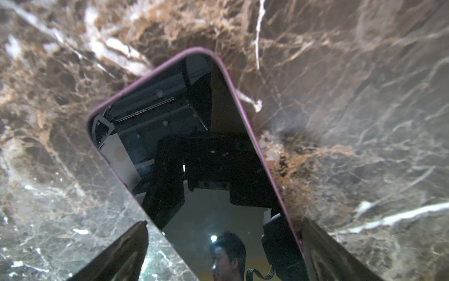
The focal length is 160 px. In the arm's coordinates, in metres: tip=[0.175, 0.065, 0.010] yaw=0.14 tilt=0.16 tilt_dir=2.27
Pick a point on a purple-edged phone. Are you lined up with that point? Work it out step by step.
Purple-edged phone: at (194, 158)
Going straight down, the gripper lands at: (223, 223)
Offset right in the picture ≈ -0.015 m
Offset up in the picture ≈ 0.042 m
Picture right, in the arm's axes = (cos(yaw), sin(yaw)) = (cos(0.14), sin(0.14)) = (0.990, 0.140)
Picture up, in the arm's axes = (-sin(yaw), cos(yaw)) = (-0.140, 0.990)
Move = offset right * picture right + offset up * picture up = -0.015 * (0.990, 0.140) + 0.042 * (-0.140, 0.990) = (-0.021, 0.039) m
Target = tip + move = (0.175, 0.065) + (-0.021, 0.039) = (0.154, 0.104) m
Distance to move = sqrt((-0.021)^2 + 0.039^2) = 0.044 m
Lined up (within 0.02 m)? 0.044 >= 0.02, so no
